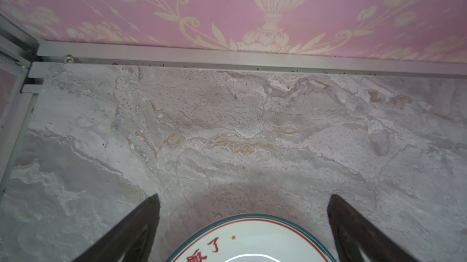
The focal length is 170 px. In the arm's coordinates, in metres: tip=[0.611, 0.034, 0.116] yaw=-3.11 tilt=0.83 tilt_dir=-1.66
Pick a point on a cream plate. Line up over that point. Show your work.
Cream plate: pixel (246, 238)
Going straight down, the gripper lands at: (231, 188)
Offset right in the picture ≈ 0.014 m
Offset up in the picture ≈ -0.039 m
Picture right, in the arm's axes = (cos(yaw), sin(yaw)) = (cos(-3.11), sin(-3.11)) = (-1.000, -0.032)
Picture up, in the arm's axes = (-sin(yaw), cos(yaw)) = (0.032, -1.000)
Move = offset right × picture right + offset up × picture up = 0.014 × (-1.000, -0.032) + (-0.039) × (0.032, -1.000) = (-0.015, 0.039) m
Target = tip + move = (0.611, 0.034) + (-0.015, 0.039) = (0.596, 0.073) m
Distance to move = √((-0.015)² + 0.039²) = 0.042 m
Lined up to begin with (within 0.02 m)? 0.042 ≥ 0.02, so no
